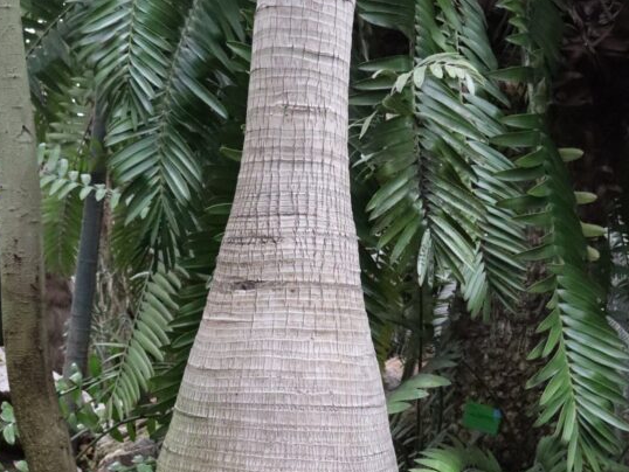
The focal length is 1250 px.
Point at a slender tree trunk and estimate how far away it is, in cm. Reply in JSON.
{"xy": [85, 262], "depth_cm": 366.3}
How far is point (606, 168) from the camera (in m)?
3.087
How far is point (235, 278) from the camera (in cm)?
196.8
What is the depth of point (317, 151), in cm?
197.3
